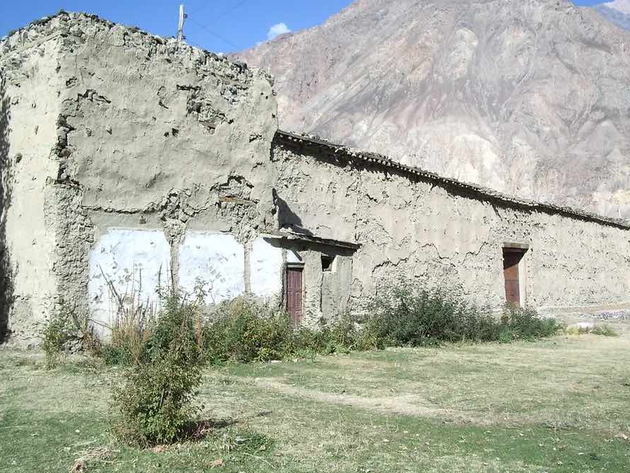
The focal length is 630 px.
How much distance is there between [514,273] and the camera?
72.1 ft

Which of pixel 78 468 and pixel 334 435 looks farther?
pixel 334 435

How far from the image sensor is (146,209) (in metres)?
10.9

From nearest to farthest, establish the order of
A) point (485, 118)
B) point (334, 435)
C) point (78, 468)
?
point (78, 468) → point (334, 435) → point (485, 118)

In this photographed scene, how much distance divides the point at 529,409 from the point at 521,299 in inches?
607

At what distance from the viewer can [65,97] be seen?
33.0 feet

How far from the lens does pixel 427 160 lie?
187ft

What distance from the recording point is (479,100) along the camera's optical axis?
64.0 meters

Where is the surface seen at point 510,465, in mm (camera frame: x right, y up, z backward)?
(1522, -1779, -4916)

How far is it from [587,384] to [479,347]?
17.1ft

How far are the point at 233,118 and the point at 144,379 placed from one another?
8.00 meters

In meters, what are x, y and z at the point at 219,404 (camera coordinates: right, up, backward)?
(-1.03, -1.82, -6.93)

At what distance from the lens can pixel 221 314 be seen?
11.5 metres

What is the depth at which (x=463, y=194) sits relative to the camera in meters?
19.3

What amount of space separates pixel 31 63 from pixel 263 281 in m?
5.58

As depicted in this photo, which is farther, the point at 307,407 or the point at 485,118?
the point at 485,118

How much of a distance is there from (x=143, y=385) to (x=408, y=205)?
12.8m

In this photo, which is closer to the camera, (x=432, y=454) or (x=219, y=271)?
(x=432, y=454)

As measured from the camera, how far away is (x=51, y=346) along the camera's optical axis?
9200mm

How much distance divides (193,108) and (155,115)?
34.1 inches

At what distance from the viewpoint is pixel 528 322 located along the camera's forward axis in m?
16.8

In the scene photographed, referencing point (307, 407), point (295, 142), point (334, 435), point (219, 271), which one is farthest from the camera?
point (295, 142)

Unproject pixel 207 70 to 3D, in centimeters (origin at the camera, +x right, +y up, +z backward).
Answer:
(-207, 319, -1215)
